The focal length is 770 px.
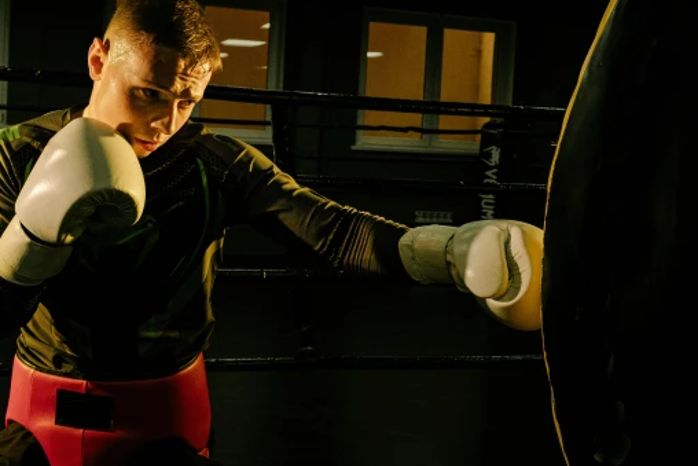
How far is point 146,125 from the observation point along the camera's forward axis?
43.2 inches

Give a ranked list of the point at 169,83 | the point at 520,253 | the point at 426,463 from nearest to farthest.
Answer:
the point at 520,253
the point at 169,83
the point at 426,463

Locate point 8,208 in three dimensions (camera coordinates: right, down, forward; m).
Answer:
(-0.49, -0.04, 1.08)

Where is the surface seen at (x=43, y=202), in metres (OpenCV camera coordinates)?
(-0.35, -0.03, 0.86)

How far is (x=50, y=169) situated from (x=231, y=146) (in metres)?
0.41

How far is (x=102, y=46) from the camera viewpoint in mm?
1117

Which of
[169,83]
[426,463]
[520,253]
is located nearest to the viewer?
[520,253]

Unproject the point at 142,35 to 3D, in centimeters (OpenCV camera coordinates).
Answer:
(-29, -28, 106)

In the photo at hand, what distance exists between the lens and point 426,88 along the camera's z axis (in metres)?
8.01

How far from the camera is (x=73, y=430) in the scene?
107 centimetres

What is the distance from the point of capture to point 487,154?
529 centimetres

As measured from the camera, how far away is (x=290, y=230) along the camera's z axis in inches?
48.7

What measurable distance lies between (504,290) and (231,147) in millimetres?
585

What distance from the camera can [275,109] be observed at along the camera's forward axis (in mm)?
2064

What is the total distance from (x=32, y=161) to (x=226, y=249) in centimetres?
549

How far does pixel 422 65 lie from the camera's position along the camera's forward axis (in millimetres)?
8020

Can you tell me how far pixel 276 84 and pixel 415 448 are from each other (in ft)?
18.0

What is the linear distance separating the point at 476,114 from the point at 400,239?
1.27m

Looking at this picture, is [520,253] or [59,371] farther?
[59,371]

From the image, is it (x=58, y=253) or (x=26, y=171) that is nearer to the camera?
(x=58, y=253)

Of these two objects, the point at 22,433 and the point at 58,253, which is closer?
the point at 58,253

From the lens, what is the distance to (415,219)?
7.33 m

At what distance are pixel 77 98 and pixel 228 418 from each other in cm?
476
